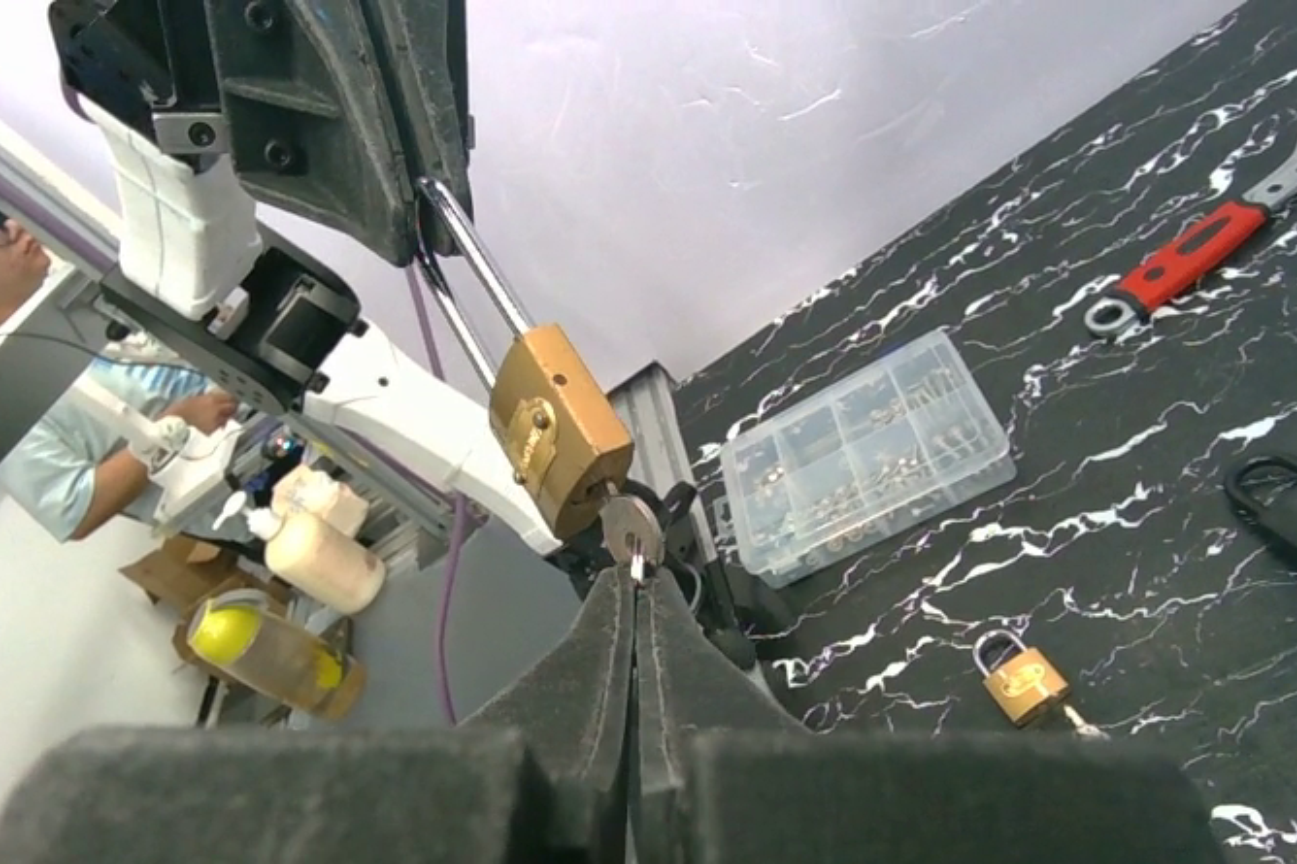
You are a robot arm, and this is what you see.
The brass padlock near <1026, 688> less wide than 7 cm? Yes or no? Yes.
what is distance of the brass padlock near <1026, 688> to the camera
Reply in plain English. It's about 47.3 cm away.
